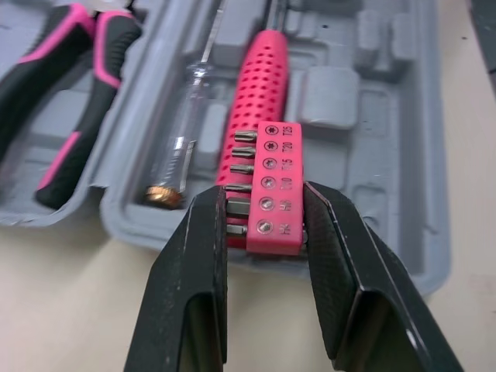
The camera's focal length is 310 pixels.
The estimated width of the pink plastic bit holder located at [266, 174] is 0.6 in.
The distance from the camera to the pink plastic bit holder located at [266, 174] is 3.9 in.
